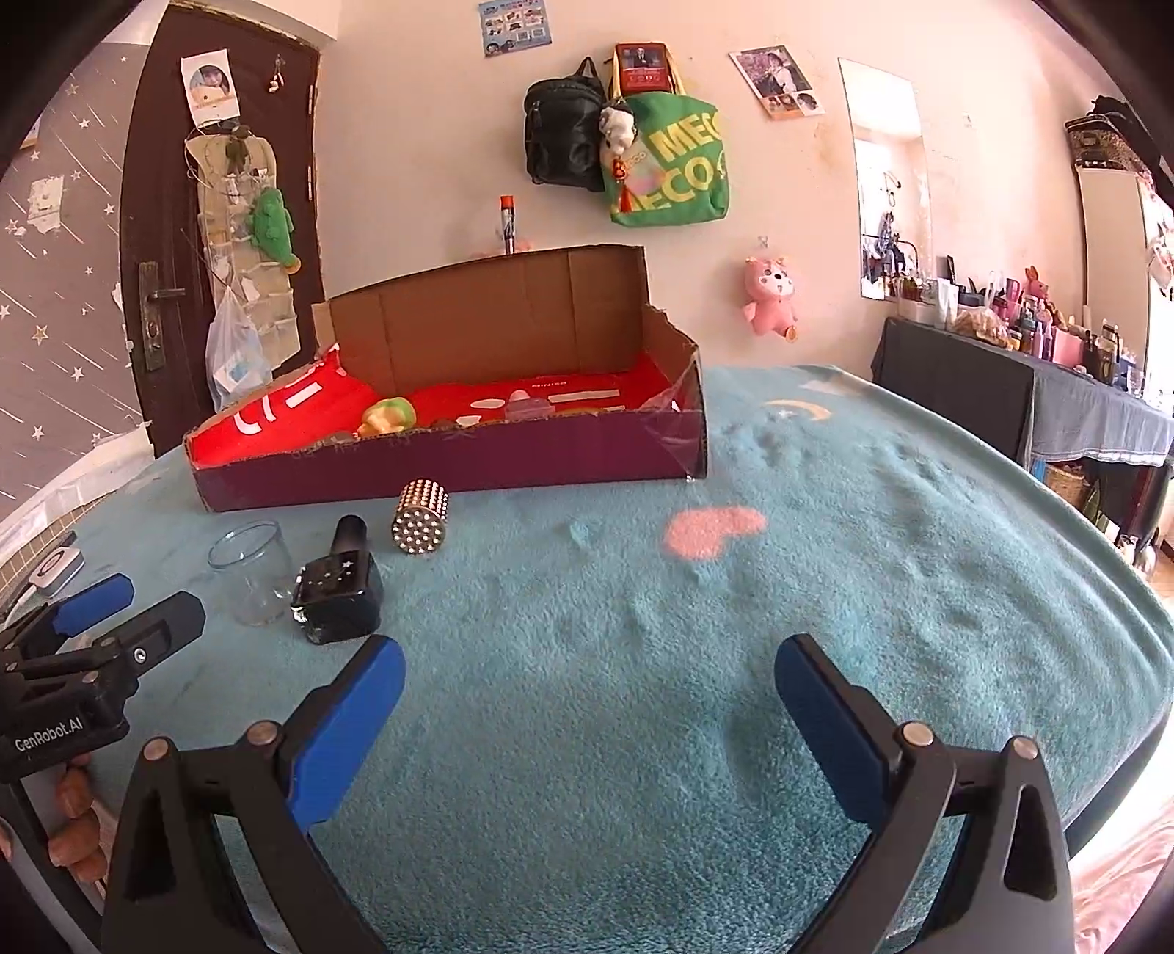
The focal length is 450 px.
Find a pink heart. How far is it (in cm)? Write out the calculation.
Pixel: (695, 534)
Endpoints: (665, 533), (758, 533)
Apparent size = 758 - 665 = 93 px
Actual size ~ 4.2 cm
Distance = focal length * actual size / apparent size = 450 * 4.2 / 93 = 20.3 cm
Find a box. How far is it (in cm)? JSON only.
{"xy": [560, 310], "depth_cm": 43.3}
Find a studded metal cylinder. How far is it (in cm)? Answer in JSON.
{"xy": [417, 528], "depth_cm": 19.3}
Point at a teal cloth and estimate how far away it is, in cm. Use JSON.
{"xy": [588, 770], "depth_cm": 10.1}
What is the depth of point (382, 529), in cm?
22.0
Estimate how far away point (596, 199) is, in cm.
105.9
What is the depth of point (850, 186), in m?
0.927
